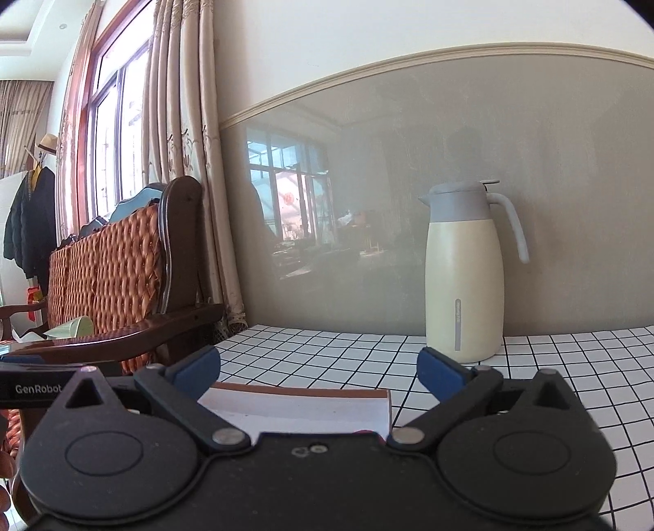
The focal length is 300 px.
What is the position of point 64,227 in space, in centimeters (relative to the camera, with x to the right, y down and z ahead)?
(-163.4, -32.7, 141.8)

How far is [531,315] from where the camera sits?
47.1 centimetres

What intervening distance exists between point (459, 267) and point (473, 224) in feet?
0.22

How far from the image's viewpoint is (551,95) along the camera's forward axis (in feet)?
1.21

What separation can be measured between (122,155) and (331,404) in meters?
1.63

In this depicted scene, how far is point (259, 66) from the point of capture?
2.214 ft

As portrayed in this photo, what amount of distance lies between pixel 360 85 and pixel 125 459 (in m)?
0.69

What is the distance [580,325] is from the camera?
1.374ft

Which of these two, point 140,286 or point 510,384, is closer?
point 510,384

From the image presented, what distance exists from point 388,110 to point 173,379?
2.002ft

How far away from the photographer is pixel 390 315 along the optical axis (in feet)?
2.01

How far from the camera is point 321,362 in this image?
0.51 meters

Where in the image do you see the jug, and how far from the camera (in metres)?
(466,274), 0.402 metres

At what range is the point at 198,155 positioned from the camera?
72.1 cm

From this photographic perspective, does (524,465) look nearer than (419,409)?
Yes

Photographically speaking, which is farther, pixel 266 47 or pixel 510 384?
pixel 266 47

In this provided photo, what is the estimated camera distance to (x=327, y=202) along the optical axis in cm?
64.2

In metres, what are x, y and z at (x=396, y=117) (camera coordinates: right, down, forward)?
(0.150, -0.322, 0.533)
